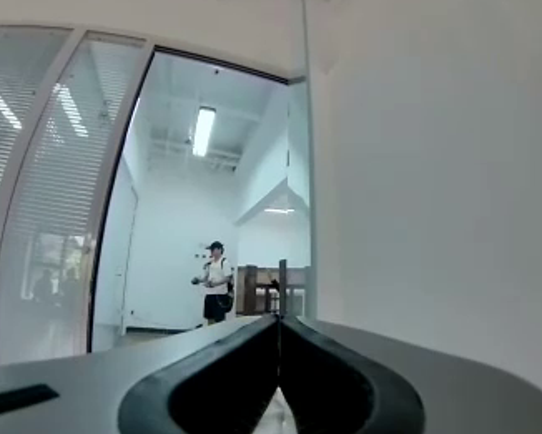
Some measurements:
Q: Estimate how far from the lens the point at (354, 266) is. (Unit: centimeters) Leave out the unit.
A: 123.1
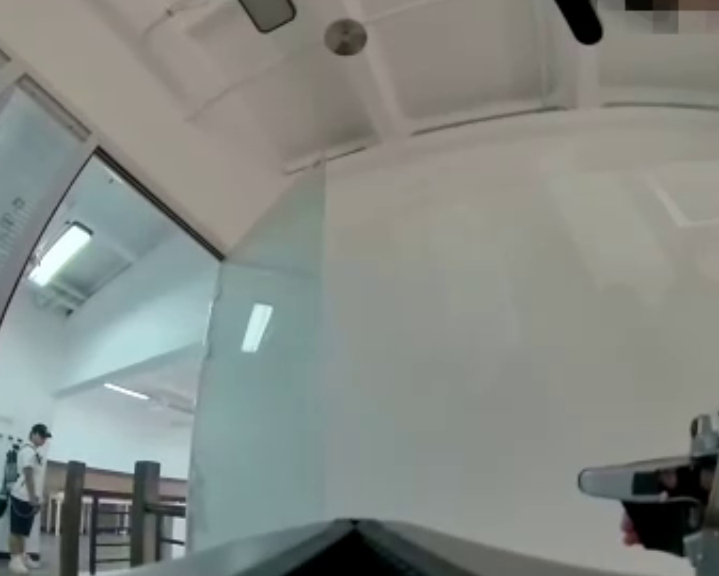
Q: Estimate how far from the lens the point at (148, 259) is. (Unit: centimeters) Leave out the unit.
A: 323.1
